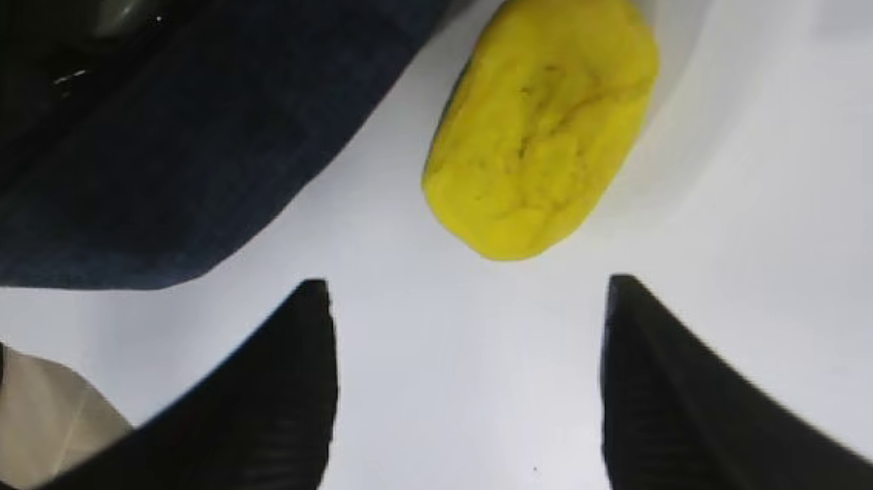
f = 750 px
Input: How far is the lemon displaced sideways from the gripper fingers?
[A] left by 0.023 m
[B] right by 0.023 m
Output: B
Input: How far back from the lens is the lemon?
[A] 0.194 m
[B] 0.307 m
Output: A
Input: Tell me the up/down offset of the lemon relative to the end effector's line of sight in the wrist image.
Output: Up by 0.005 m.
